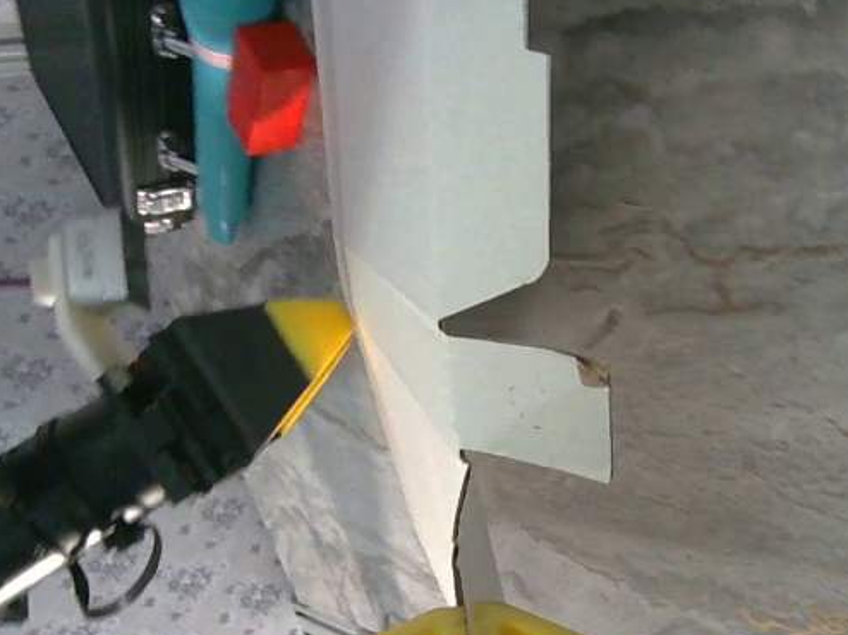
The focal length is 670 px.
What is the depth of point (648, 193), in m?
0.21
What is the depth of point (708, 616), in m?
0.25
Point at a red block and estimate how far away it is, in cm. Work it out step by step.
Pixel: (275, 62)
Edges: (262, 153), (279, 23)
Apparent size = sqrt((279 - 262)**2 + (153 - 23)**2) = 131 px
Real size ~ 6.6 cm
Distance = focal length * real size / apparent size = 670 * 6.6 / 131 = 33.8 cm
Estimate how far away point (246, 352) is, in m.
0.25
